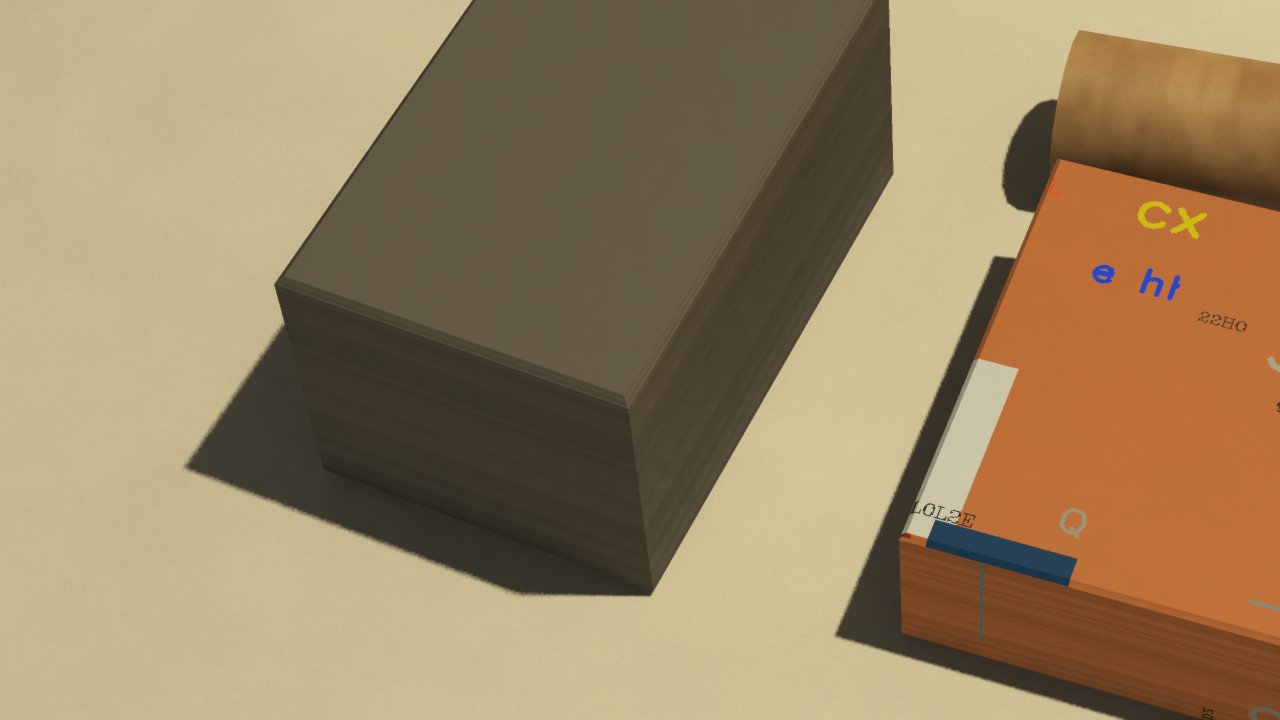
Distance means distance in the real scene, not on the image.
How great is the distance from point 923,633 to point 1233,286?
0.070m

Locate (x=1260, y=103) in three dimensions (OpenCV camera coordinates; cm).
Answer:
(9.8, -4.1, 51.2)

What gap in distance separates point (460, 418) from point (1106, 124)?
4.61 inches

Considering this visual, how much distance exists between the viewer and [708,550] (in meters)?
0.499

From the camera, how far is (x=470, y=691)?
48.7cm

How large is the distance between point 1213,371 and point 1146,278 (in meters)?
0.020

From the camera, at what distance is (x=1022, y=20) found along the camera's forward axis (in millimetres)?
561

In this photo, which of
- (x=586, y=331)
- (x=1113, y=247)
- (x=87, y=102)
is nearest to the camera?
(x=586, y=331)

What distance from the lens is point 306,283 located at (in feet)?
1.555

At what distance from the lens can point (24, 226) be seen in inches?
21.68

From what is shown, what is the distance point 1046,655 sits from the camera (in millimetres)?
476

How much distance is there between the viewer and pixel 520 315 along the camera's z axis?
46.7cm

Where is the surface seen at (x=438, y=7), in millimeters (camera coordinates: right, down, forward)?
(-36, -62, 574)

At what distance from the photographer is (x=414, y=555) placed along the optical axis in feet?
1.650

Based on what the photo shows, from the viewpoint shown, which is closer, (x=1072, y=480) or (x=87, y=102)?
(x=1072, y=480)

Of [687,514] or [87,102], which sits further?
[87,102]

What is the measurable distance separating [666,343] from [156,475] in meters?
0.099

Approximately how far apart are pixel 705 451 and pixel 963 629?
49 mm

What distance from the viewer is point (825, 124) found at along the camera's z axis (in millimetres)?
498

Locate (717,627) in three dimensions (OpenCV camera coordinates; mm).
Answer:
(12, 40, 490)

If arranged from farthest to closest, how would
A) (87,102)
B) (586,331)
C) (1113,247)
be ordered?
(87,102) → (1113,247) → (586,331)

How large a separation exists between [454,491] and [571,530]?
20mm

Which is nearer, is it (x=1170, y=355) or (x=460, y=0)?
(x=1170, y=355)
